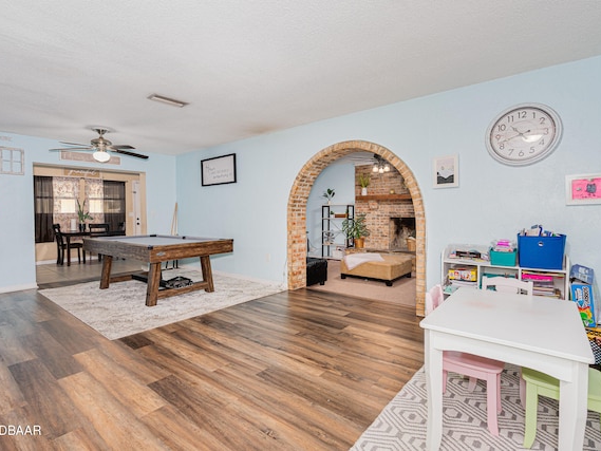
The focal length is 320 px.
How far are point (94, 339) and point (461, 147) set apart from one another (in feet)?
13.5

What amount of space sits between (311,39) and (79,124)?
374 centimetres

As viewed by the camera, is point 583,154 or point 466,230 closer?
point 583,154

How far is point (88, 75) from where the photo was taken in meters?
2.86

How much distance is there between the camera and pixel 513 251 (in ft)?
9.48

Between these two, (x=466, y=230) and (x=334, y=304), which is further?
(x=334, y=304)

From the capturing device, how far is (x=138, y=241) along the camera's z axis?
15.5 feet

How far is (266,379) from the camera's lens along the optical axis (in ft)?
7.56

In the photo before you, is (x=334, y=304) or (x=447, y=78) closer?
(x=447, y=78)

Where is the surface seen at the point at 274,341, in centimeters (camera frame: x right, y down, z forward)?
(-25, 108, 296)

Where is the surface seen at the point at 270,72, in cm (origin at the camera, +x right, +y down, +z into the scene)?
(-27, -139, 288)

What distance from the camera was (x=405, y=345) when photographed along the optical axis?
9.42ft

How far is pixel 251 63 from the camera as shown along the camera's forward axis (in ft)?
8.89

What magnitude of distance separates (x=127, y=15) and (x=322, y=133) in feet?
9.36

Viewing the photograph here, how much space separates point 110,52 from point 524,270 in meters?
3.92

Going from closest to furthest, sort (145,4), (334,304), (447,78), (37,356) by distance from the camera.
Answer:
(145,4), (37,356), (447,78), (334,304)

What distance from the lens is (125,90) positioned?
3.22m

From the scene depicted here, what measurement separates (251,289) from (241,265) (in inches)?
35.1

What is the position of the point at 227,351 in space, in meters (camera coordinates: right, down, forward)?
(-0.64, 1.09, 2.76)

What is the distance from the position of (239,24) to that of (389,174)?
603cm

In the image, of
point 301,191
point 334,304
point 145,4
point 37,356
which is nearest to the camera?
point 145,4

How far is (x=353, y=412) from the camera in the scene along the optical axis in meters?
1.94

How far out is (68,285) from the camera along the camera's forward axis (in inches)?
203
